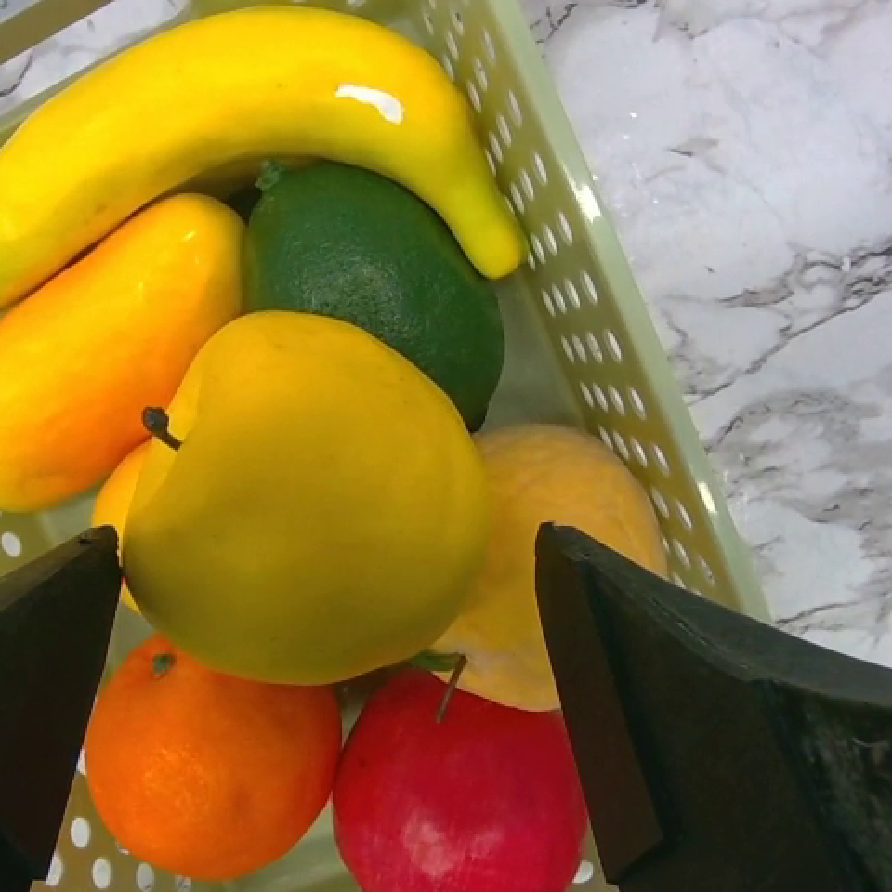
1. If the photo is flipped horizontally, on which side of the yellow fruit at pixel x=262, y=82 would the red apple appear: right or left?
(A) right
(B) left
B
2. If the picture were mirrored vertically, on which side of the red apple would the yellow fruit at pixel x=262, y=82 show up, right or left?
(A) left
(B) right
A
3. If an object sitting exactly at the photo's centre swapped places with the orange ball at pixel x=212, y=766, which way would the orange ball move, right or left?
(A) left
(B) right
B
4. Cutting away the image from the top down, is the orange ball gone before the yellow fruit at pixel x=262, y=82?
(A) yes
(B) no
B
5. If the orange ball were nudged away from the picture's centre line, which way would it travel, left or right?
(A) right
(B) left
B
